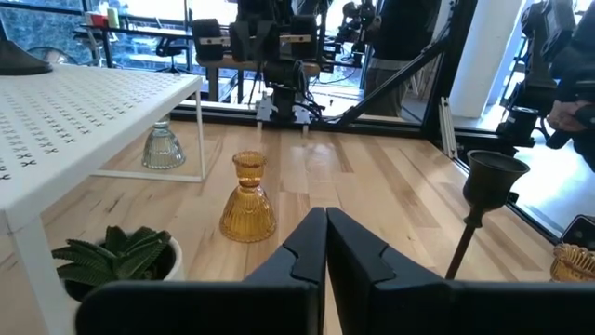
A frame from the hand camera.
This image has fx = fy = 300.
distance from fingertips to the amber holder @ <573, 265>? A rough figure will do.
I'd put it at 24 cm.
Estimate how far from the lens the plant pot @ <170, 265> is. A rough figure will do.
It's 22 cm away.
In the wrist view, how should the gripper be shifted to sit in line with the plant pot @ <170, 265>? A rough figure will do.
Adjust 10 cm to the left and 8 cm down.
